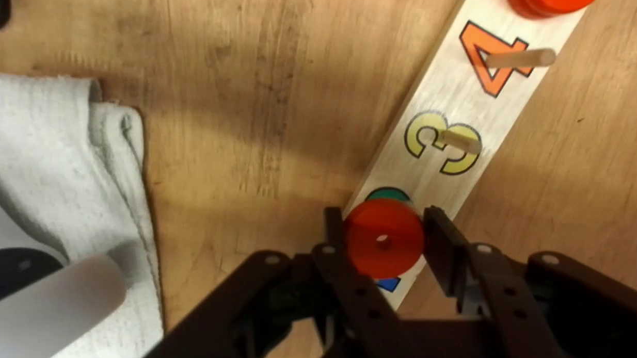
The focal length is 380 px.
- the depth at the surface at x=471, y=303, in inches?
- 4.4 in
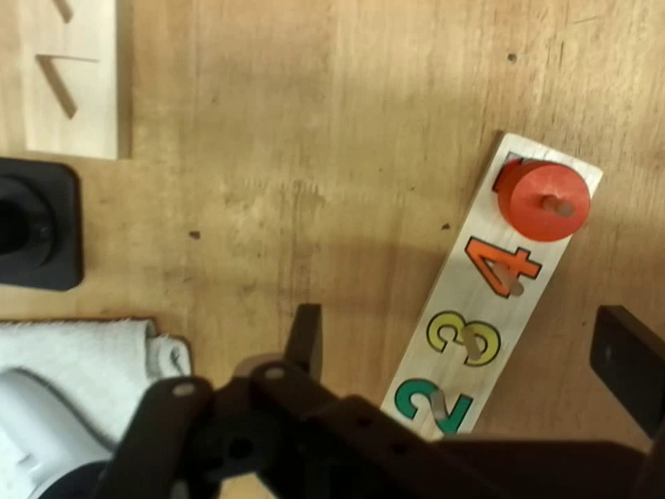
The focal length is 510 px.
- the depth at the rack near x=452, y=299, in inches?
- 11.1 in
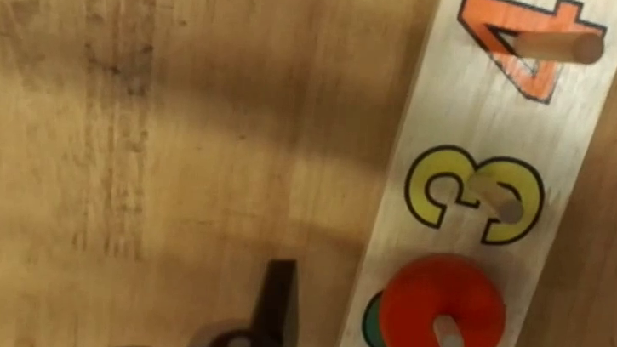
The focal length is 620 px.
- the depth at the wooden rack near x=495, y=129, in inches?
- 7.2 in
